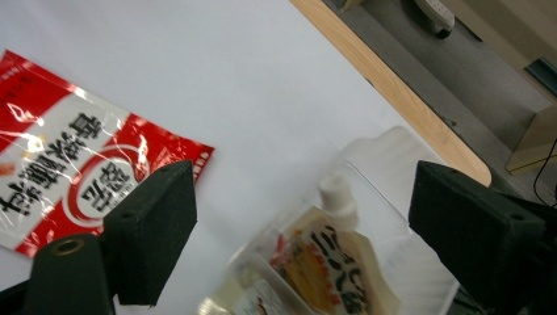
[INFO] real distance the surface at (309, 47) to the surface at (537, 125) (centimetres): 168.9
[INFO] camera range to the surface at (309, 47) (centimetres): 43.0
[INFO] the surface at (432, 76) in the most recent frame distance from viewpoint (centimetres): 149.3
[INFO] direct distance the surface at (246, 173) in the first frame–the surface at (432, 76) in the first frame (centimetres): 151.6
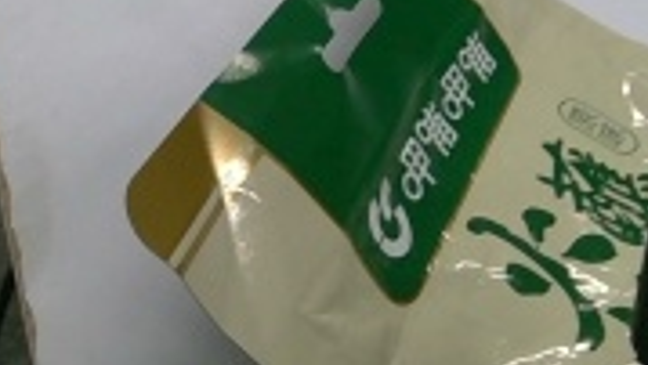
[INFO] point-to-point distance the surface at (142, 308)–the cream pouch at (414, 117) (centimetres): 6.3
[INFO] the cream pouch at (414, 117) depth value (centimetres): 15.3
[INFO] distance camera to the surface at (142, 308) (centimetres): 14.4
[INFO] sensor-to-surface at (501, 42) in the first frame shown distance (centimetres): 112.9
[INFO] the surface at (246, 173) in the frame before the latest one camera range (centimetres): 31.8
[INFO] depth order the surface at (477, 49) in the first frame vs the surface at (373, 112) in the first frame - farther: surface at (477, 49) in the first frame
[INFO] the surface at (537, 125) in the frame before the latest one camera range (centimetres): 148.7
